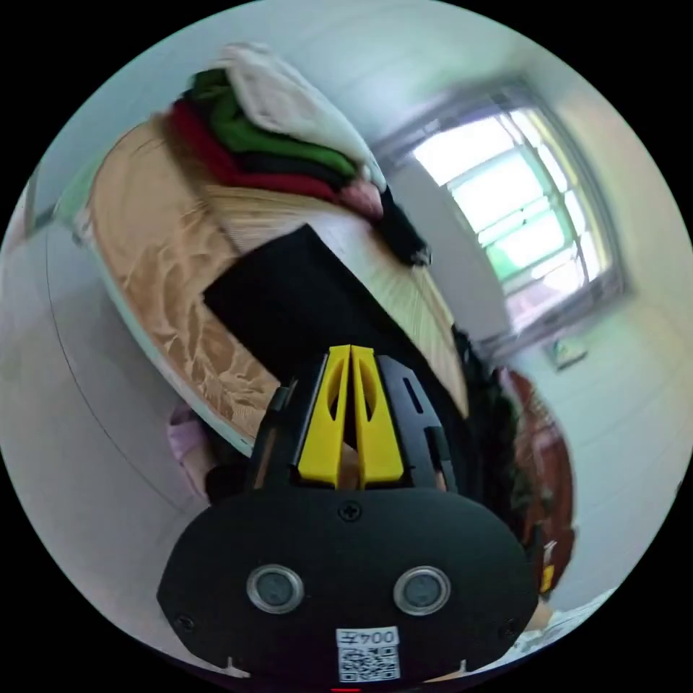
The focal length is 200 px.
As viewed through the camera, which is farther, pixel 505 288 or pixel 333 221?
pixel 505 288

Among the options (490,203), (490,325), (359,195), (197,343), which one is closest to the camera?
(197,343)

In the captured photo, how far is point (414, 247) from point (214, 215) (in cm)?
85.3

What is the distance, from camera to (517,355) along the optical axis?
8.390ft

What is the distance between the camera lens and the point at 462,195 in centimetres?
190.2

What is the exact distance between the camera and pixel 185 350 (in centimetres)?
23.3

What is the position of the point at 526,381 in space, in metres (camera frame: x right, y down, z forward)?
(2.296, 0.360, 2.037)

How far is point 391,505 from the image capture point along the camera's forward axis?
46mm

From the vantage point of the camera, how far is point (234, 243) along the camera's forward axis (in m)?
0.245

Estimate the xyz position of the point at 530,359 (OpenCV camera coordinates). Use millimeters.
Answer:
(2677, 80, 2300)

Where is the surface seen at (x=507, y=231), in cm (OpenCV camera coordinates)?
(208.5, -161.4, 192.3)

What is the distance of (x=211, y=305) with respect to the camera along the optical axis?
220 mm

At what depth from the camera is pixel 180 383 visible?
0.256 meters

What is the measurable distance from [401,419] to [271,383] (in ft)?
0.715

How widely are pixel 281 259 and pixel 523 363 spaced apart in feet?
11.115

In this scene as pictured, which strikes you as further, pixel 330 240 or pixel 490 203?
pixel 490 203

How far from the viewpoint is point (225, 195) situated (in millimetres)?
251

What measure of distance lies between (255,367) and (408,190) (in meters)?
2.968

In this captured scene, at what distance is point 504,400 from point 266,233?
1.296m

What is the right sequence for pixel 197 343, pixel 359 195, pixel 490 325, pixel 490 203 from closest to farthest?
pixel 197 343, pixel 359 195, pixel 490 203, pixel 490 325

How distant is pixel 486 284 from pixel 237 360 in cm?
312.7

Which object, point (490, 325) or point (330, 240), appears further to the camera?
point (490, 325)

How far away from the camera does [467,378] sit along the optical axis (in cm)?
116.6
